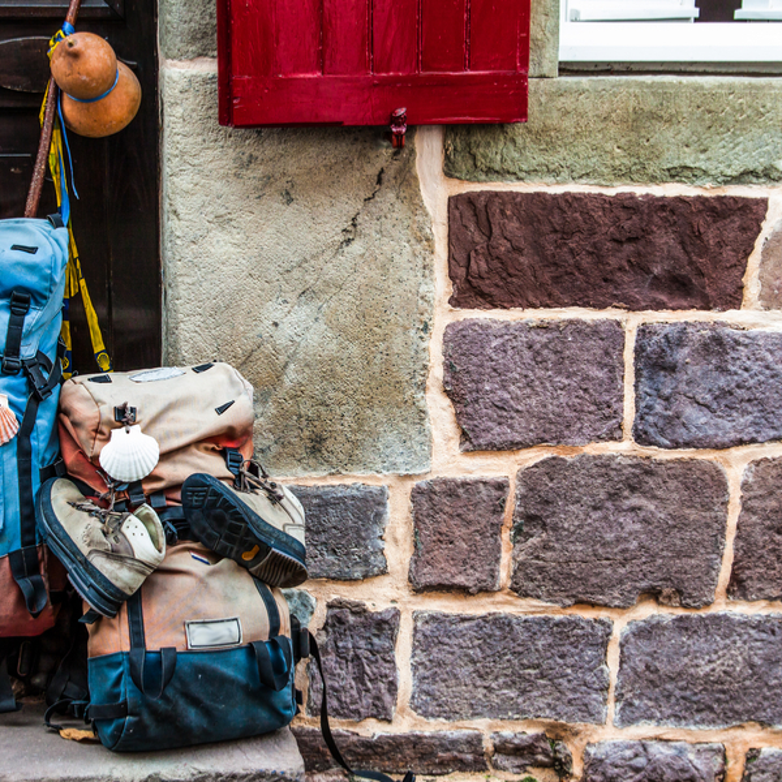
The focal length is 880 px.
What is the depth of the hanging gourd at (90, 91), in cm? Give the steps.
Endpoints: (94, 33), (94, 138)
Physical size: about 20.5 cm
Size in pixels = 138 - 33 = 105 px
Depth = focal length * physical size / size in pixels = 880 * 20.5 / 105 = 171.8 cm
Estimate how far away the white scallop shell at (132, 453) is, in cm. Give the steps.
Endpoints: (99, 454), (159, 454)
Physical size: about 10.6 cm
Size in pixels = 159 - 99 = 60 px
Depth = focal length * physical size / size in pixels = 880 * 10.6 / 60 = 155.5 cm
